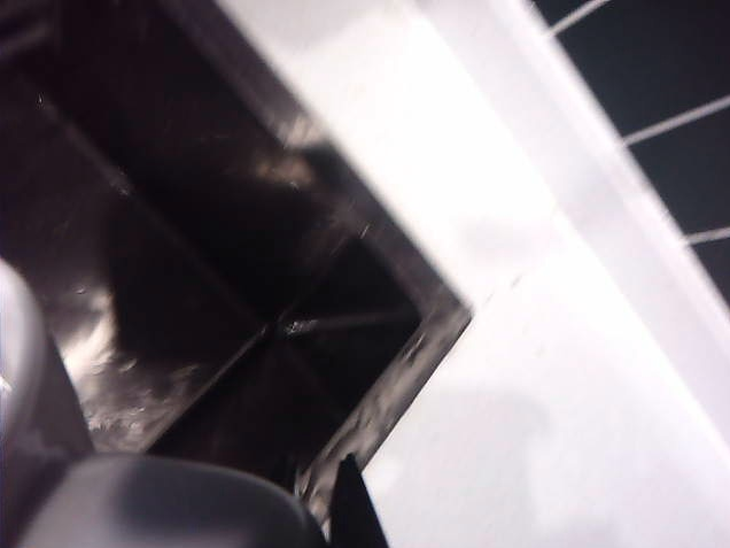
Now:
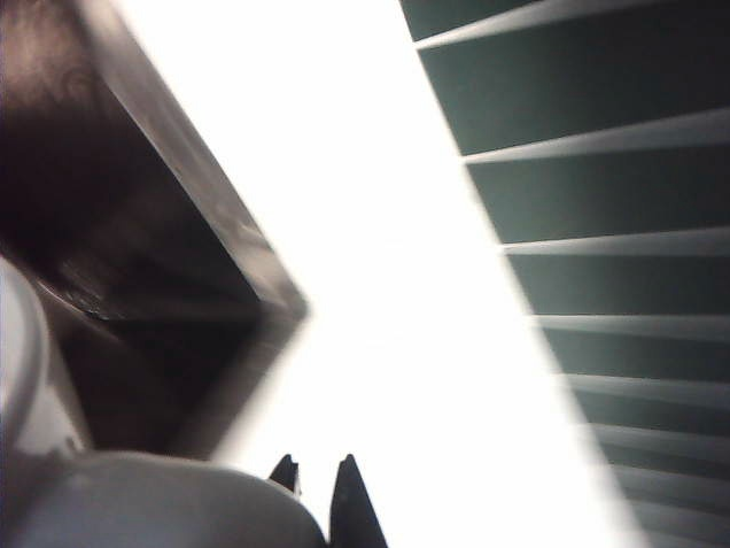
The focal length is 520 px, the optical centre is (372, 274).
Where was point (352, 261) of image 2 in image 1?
[501, 261]
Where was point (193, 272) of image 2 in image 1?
[344, 276]
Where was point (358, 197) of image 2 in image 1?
[504, 196]
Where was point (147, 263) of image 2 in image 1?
[310, 274]
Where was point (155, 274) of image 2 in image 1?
[317, 283]
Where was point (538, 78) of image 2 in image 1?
[689, 28]
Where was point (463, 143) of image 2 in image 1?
[617, 122]
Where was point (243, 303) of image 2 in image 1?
[388, 301]
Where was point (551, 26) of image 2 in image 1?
out of view
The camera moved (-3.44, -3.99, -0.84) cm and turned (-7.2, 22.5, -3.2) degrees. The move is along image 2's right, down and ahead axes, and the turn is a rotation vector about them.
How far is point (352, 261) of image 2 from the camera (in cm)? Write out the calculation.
Match in image 1: (501, 261)
Lens distortion: small
Corrected for the turn = (501, 261) rotated by (7.2, -22.5, 3.2) degrees = (296, 197)
Shift in y = 197 − 261 = -64 px
Pixels from centre = 197 − 274 = -77 px
Depth = (focal length × move down − pixels from centre × move ahead) ÷ shift = (520 × (-3.99) − (-77) × (-0.84)) ÷ (-64) = (-2074.8 − 64.68) ÷ (-64) = -2139.48 ÷ (-64) = 33.4 cm
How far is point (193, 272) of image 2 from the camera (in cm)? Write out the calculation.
Match in image 1: (344, 276)
Lens distortion: small
Corrected for the turn = (344, 276) rotated by (7.2, -22.5, 3.2) degrees = (124, 198)
Shift in y = 198 − 272 = -74 px
Pixels from centre = 198 − 274 = -76 px
Depth = (focal length × move down − pixels from centre × move ahead) ÷ shift = (520 × (-3.99) − (-76) × (-0.84)) ÷ (-74) = (-2074.8 − 63.84) ÷ (-74) = -2138.64 ÷ (-74) = 28.9 cm
